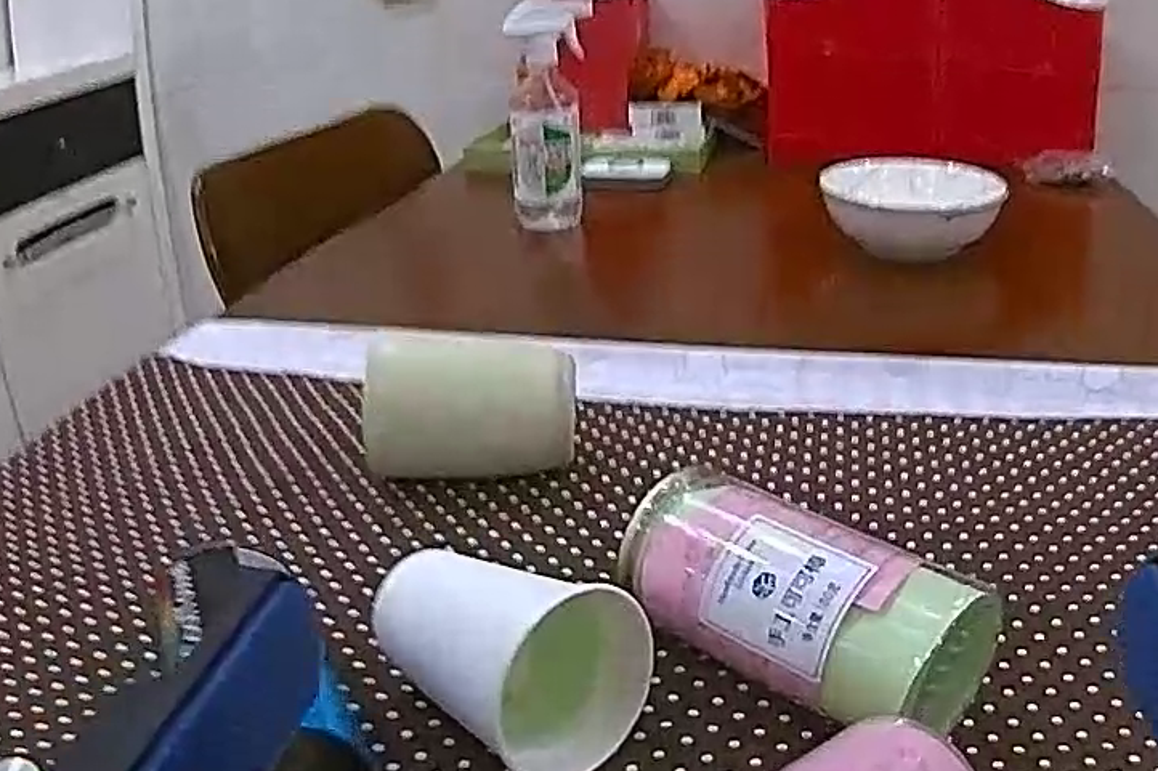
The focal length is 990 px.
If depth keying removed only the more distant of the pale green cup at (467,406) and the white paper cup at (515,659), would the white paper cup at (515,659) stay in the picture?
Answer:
yes
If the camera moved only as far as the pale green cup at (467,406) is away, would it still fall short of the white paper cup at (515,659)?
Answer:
no
